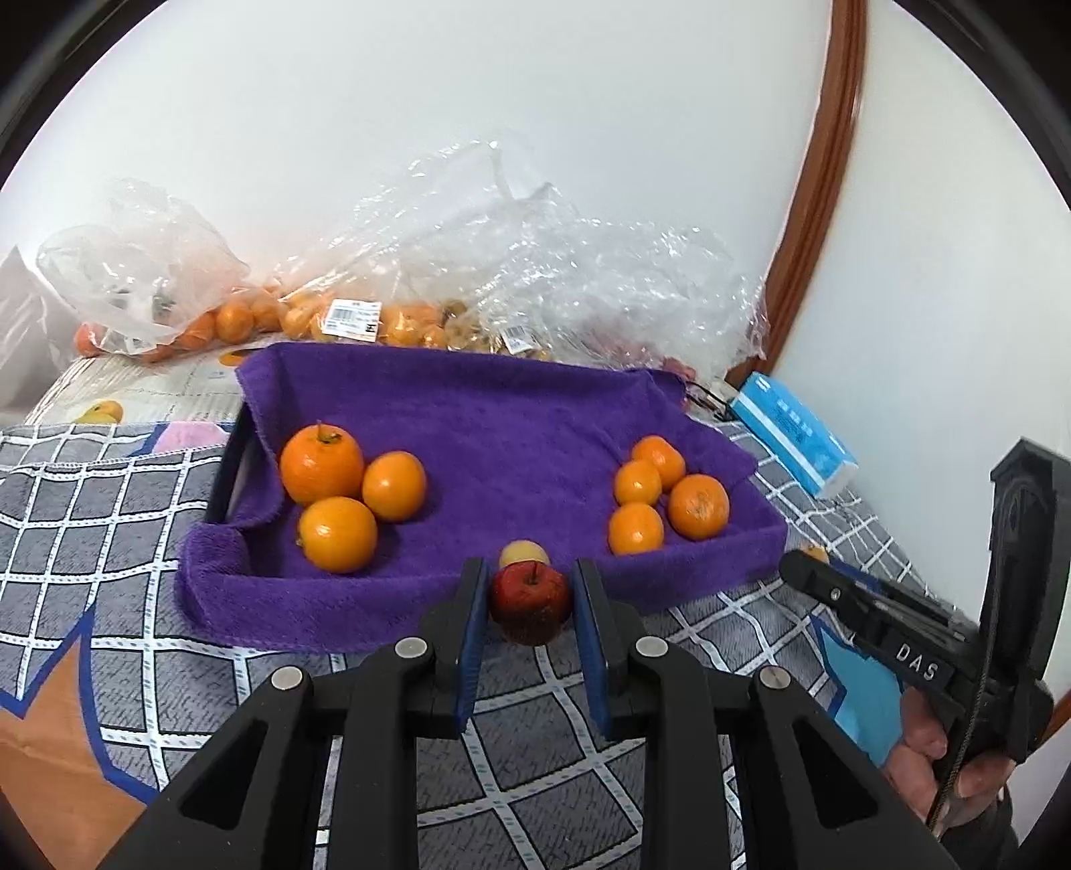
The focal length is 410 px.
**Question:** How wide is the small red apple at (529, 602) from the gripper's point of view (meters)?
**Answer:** 0.022 m

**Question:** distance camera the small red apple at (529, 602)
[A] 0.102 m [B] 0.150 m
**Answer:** A

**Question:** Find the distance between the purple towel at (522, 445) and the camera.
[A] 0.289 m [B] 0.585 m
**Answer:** A

